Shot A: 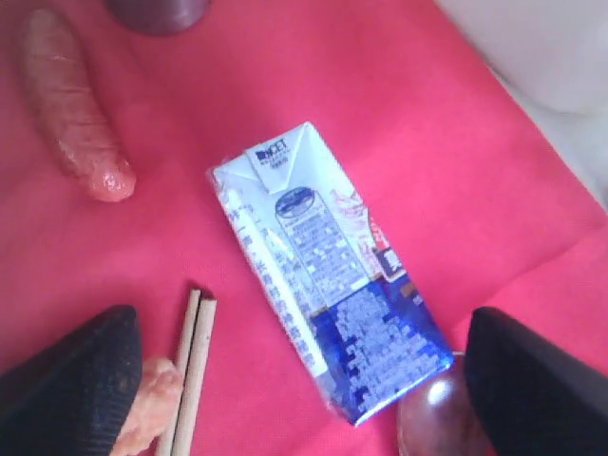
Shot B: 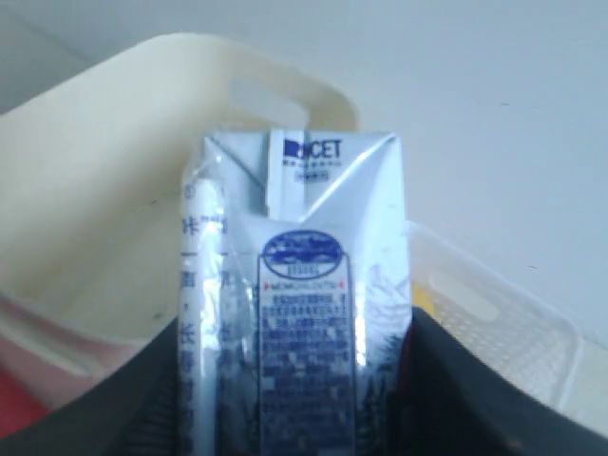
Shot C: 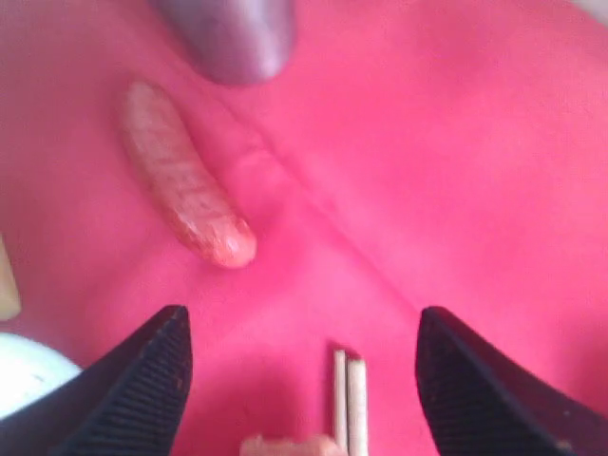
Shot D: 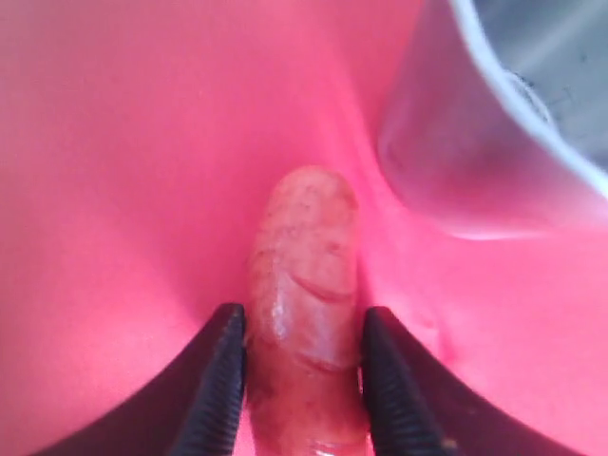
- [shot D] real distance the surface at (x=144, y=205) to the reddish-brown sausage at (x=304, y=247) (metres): 0.052
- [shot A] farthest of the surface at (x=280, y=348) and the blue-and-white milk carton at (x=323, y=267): surface at (x=280, y=348)
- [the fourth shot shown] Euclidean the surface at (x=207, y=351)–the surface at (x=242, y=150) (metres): 0.062
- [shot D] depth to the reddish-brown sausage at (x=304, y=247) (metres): 0.105
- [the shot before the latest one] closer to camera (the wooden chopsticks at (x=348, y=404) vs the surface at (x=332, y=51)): wooden chopsticks at (x=348, y=404)
